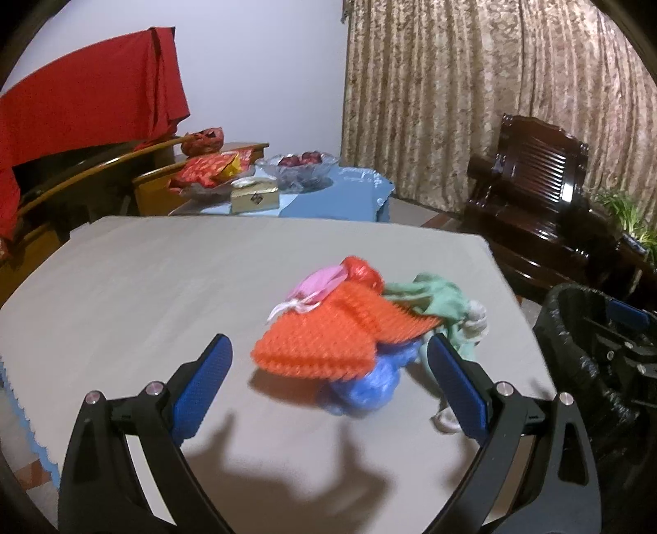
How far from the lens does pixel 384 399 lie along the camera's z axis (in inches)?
7.43

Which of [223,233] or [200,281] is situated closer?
[200,281]

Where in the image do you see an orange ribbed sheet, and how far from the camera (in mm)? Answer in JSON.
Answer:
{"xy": [329, 337], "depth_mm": 194}

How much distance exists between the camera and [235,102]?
1442 mm

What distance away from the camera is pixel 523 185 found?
4.214 feet

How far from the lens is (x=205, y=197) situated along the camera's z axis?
0.61m

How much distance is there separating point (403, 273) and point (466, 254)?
16.6 cm

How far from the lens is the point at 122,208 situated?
1021mm

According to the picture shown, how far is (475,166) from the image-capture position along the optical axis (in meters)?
1.06

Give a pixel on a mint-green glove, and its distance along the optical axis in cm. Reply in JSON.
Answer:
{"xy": [444, 300], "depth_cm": 26.1}

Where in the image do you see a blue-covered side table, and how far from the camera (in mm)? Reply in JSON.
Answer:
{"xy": [337, 197], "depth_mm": 686}

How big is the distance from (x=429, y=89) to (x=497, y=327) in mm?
2193

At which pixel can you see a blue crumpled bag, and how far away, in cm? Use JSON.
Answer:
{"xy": [370, 386], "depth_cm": 19.1}

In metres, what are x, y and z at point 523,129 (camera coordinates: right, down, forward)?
(1.338, -0.978, 1.164)

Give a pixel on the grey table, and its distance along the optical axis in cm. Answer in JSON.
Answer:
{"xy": [144, 288], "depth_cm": 34.2}

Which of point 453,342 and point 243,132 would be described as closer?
point 453,342

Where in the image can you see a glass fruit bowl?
[300,169]

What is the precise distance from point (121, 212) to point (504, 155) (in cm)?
244.8

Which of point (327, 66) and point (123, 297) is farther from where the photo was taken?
point (327, 66)

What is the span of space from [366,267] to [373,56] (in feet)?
8.23

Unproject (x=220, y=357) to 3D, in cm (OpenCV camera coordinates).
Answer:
(-4.7, 3.8, 9.6)

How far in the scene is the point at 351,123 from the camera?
89.58 inches

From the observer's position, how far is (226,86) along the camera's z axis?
132.0cm
